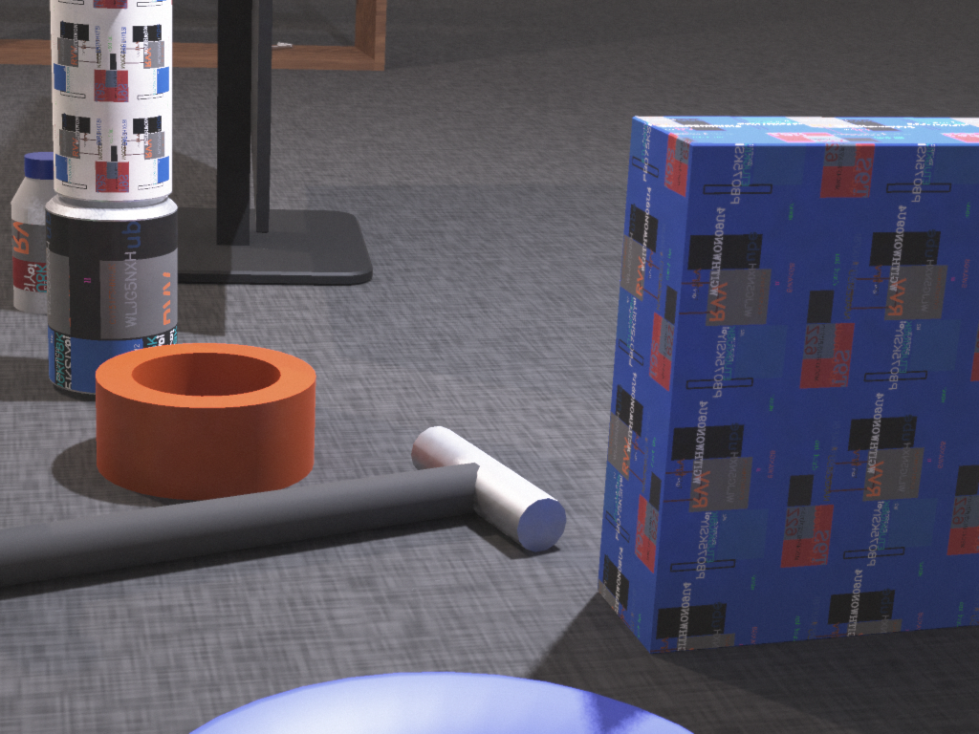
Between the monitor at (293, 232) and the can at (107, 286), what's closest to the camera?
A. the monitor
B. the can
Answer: B
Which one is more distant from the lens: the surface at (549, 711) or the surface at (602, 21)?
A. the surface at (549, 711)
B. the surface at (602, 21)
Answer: B
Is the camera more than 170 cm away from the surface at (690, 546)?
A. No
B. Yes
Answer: A
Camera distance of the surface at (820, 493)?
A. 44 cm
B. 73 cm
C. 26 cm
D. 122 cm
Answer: B
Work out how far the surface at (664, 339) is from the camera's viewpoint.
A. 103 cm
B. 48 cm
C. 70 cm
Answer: C
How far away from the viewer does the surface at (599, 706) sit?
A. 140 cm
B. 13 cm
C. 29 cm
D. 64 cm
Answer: D
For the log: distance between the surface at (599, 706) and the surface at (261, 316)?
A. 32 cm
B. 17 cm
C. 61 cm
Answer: C
